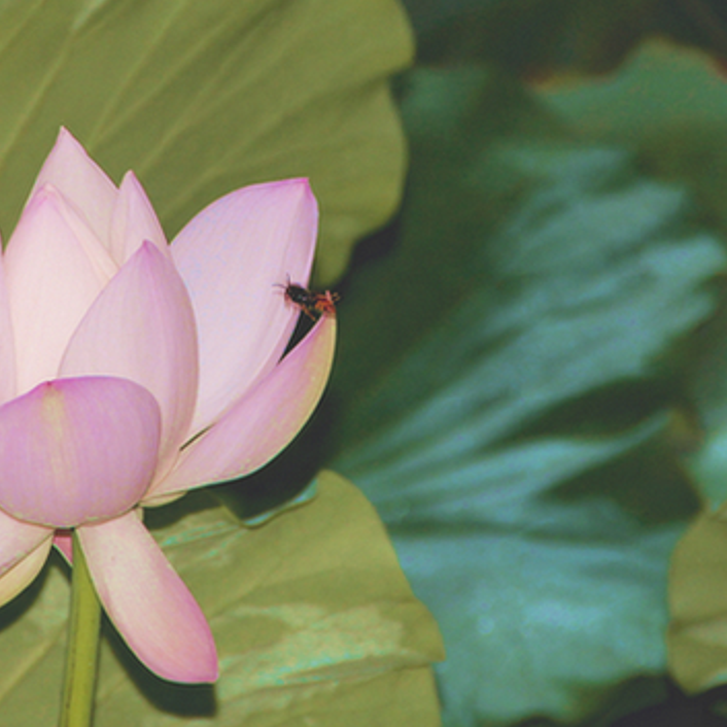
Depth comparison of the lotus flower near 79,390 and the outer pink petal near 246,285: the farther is the outer pink petal.
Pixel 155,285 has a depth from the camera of 51.7 cm.
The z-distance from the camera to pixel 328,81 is 82.2 cm.
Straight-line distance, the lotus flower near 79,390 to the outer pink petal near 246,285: 9.7 cm.
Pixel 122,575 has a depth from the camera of 52.5 cm.
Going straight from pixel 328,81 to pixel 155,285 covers 33.0 cm.
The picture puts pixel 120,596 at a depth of 52.2 cm.
